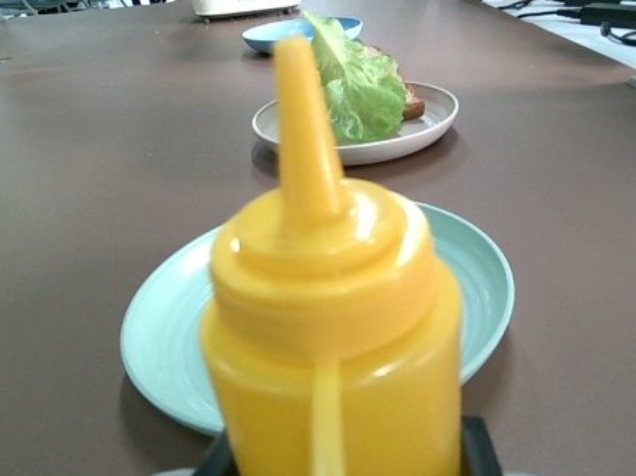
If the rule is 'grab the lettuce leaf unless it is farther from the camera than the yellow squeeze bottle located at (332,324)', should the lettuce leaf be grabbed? no
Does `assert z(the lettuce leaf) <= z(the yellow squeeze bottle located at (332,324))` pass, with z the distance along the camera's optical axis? no
